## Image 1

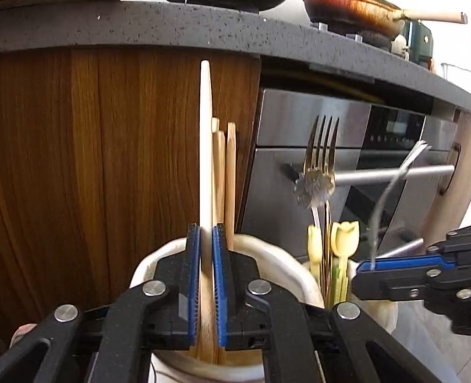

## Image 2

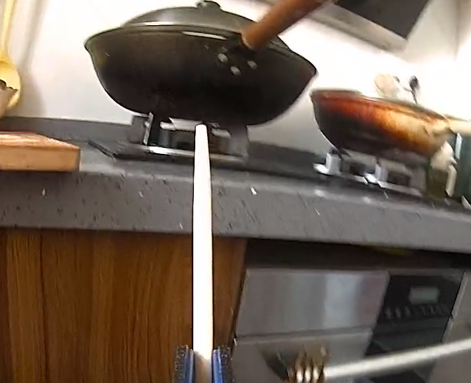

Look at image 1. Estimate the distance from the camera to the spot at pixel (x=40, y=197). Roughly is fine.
282 millimetres

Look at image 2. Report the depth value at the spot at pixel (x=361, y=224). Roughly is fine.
399 millimetres

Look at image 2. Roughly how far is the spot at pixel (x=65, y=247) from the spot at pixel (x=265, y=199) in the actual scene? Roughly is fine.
172 millimetres

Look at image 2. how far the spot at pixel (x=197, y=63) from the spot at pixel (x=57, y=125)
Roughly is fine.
418 millimetres

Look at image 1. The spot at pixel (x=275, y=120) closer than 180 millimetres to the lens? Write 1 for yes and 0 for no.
0

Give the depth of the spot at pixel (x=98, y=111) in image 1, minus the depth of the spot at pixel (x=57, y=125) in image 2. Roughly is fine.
-499 millimetres

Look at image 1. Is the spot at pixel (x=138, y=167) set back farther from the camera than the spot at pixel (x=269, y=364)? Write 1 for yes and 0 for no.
1

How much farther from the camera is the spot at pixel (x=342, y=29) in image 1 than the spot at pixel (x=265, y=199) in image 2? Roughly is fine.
274 millimetres

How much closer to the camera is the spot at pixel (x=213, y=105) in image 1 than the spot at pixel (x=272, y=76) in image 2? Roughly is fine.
217 millimetres

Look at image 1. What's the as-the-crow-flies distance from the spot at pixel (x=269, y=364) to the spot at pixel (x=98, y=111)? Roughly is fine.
286 millimetres

